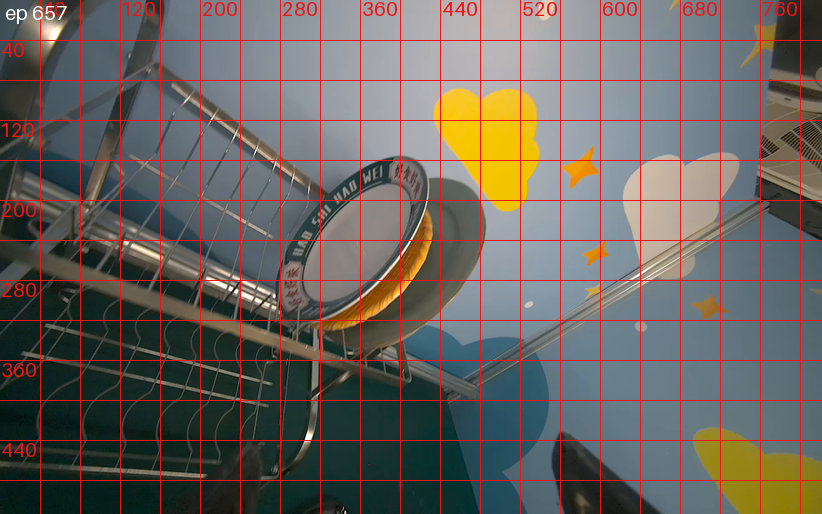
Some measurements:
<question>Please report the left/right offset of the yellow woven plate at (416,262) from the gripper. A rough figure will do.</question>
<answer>13 millimetres to the right.</answer>
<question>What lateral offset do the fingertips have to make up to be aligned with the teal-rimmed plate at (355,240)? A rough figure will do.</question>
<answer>51 millimetres to the left.</answer>
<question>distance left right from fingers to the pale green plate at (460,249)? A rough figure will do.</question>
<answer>59 millimetres to the right.</answer>
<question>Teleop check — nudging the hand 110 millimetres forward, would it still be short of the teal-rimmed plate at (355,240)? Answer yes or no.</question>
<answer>Yes.</answer>
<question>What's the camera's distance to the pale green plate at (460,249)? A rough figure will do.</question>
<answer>286 millimetres.</answer>
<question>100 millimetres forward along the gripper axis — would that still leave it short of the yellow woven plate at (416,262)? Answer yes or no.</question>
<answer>Yes.</answer>
